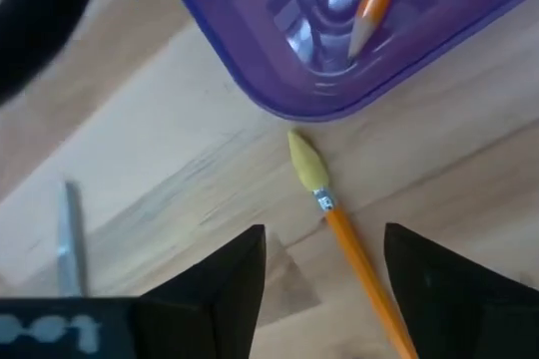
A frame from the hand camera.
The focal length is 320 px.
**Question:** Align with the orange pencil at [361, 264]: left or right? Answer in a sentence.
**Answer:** That's right.

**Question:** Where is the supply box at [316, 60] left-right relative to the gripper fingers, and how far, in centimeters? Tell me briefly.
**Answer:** Probably 0.4 cm to the left.

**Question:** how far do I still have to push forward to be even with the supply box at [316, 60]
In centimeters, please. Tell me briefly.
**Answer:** The supply box at [316, 60]: 2.5 cm.

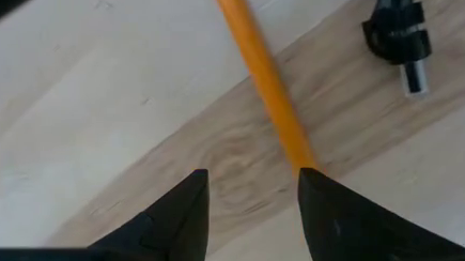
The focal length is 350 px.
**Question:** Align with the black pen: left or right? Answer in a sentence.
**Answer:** That's right.

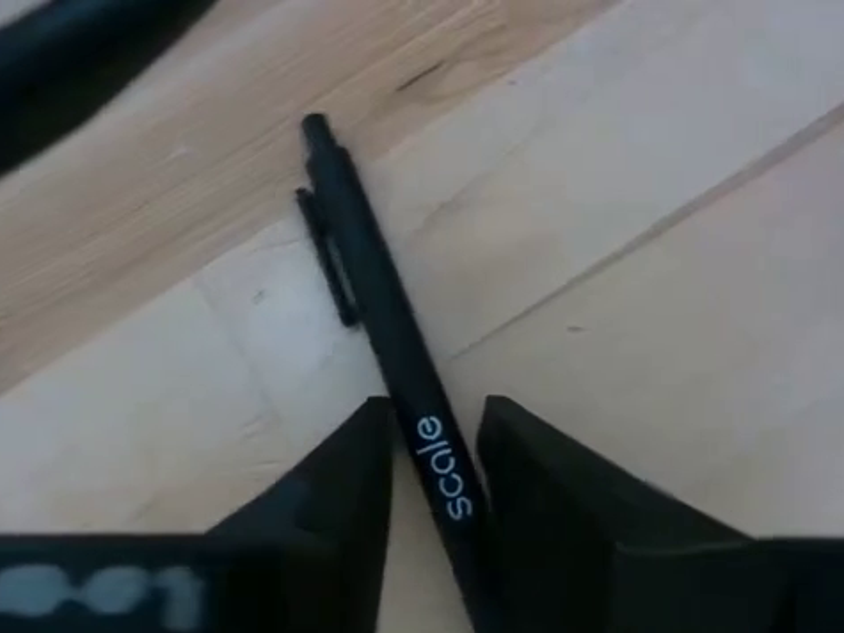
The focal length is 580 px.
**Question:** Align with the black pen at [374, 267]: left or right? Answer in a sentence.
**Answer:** That's left.

